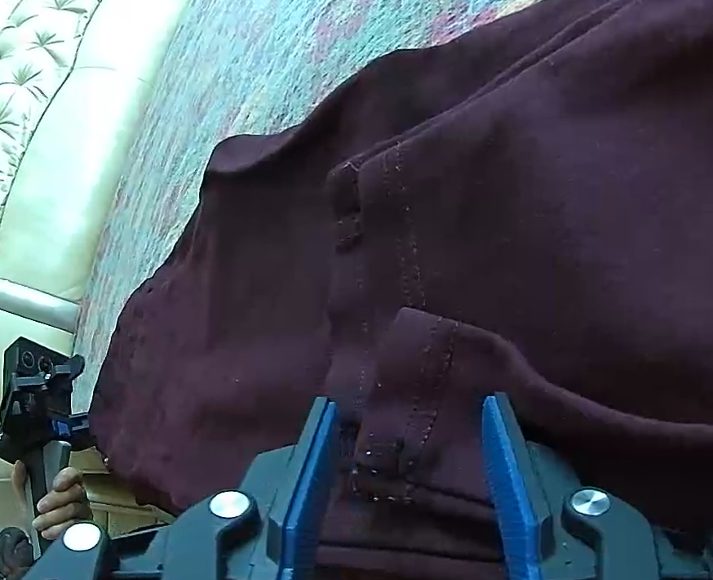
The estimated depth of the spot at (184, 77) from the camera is 83.0 centimetres.
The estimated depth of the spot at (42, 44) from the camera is 111.4 centimetres.
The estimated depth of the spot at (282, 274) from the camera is 25.0 centimetres.
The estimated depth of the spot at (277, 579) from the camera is 6.8 centimetres.
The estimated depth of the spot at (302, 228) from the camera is 24.1 centimetres.
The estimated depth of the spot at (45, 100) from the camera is 109.4 centimetres.
